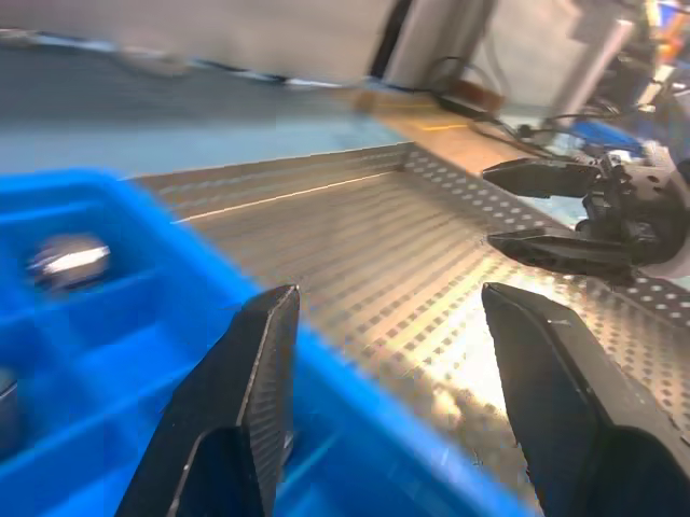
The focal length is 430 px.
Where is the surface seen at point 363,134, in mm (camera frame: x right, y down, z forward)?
(29, -190, 635)

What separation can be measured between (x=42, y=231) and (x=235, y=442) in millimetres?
187

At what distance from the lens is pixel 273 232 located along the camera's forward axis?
1.083 ft

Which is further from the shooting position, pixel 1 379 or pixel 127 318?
pixel 127 318

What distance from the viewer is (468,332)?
0.303 meters

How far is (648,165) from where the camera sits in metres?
0.262

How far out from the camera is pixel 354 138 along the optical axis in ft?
1.978

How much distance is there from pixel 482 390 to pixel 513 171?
145 millimetres

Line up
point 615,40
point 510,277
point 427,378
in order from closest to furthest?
point 427,378 < point 510,277 < point 615,40

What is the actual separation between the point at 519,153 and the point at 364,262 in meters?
0.685

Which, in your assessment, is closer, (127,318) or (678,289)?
(127,318)

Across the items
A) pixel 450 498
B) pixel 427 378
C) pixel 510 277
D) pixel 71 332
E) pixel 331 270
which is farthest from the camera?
pixel 510 277

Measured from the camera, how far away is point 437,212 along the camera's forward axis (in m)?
0.474

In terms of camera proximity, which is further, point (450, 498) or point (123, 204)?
point (123, 204)

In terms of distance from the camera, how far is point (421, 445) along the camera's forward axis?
0.142 m

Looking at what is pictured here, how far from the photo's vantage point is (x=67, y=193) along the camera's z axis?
204mm

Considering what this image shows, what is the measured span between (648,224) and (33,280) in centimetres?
31.4

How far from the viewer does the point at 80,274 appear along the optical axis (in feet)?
0.631

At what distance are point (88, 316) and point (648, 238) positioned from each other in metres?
0.284

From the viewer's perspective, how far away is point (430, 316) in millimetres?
306

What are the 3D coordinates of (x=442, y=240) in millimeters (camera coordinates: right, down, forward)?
(96, -19, 415)

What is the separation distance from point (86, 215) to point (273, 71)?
1.932 ft

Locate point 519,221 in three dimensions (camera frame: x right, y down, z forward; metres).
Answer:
(0.207, -0.046, 0.500)
